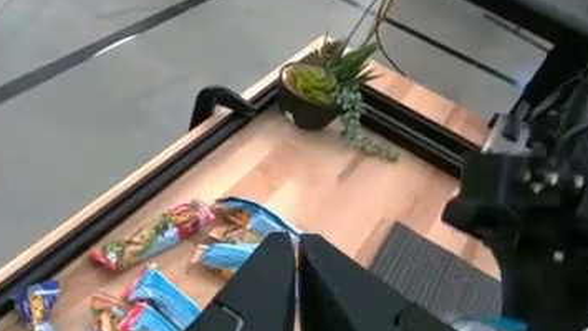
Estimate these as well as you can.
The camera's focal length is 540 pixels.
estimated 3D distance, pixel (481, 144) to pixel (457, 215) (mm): 444
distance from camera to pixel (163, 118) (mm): 1946
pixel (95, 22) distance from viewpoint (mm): 2285
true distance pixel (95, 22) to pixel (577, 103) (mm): 2279
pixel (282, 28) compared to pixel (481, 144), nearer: pixel (481, 144)
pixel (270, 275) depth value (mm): 84
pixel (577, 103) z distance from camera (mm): 354
